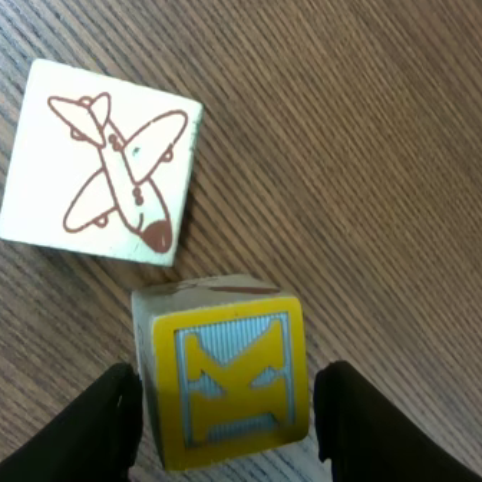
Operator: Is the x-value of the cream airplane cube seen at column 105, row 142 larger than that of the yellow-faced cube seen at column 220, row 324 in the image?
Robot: no
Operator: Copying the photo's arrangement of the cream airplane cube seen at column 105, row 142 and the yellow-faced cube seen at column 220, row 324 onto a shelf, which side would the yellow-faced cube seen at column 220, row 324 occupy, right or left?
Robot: right
